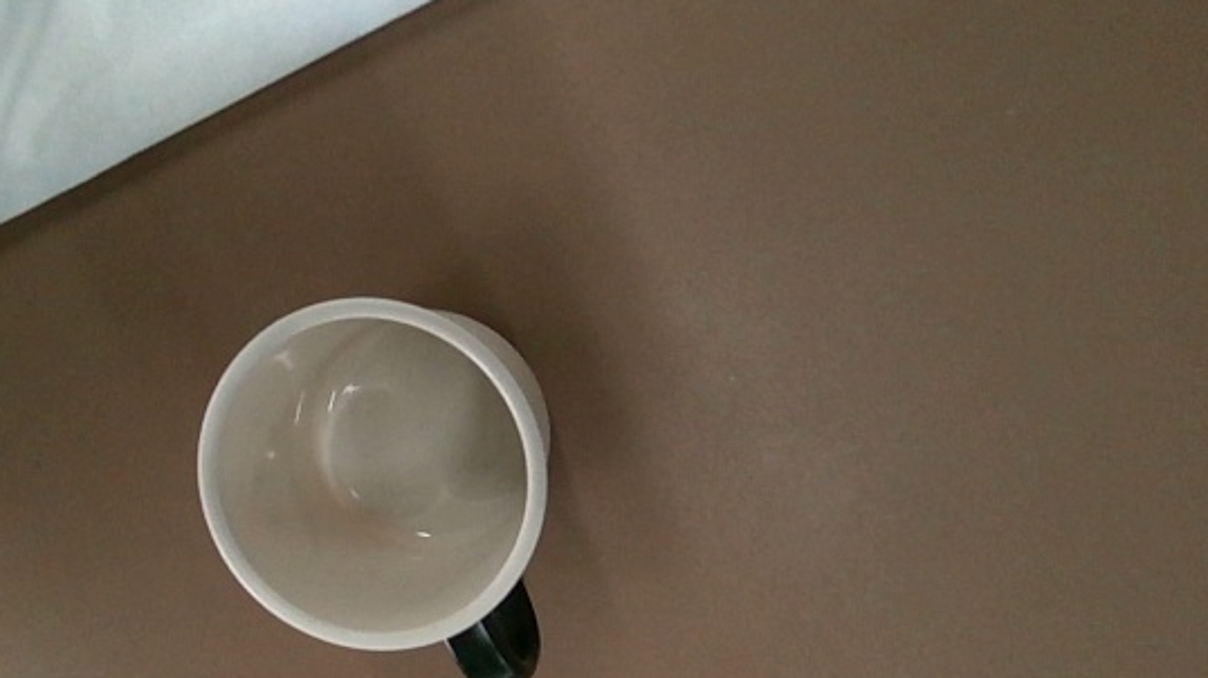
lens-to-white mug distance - 12.7 inches
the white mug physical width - 4.0 inches
